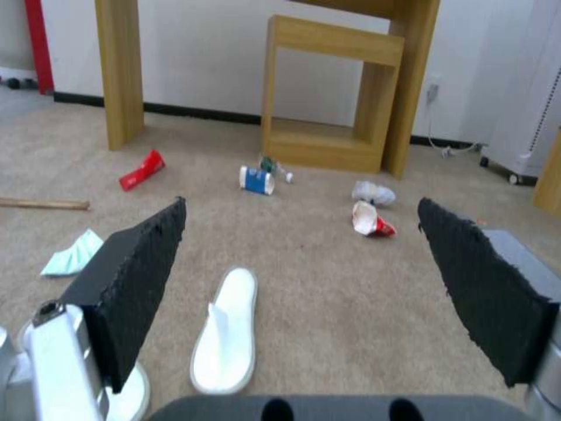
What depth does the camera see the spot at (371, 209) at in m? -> About 0.88 m
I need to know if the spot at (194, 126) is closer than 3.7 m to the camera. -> Yes
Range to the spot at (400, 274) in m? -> About 0.76 m
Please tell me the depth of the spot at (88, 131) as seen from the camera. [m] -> About 1.31 m
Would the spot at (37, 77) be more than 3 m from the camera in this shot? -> No
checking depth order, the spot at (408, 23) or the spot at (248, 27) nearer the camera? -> The spot at (408, 23)
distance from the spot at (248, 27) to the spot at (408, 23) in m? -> About 0.90 m
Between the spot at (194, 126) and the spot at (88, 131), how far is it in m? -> About 0.52 m
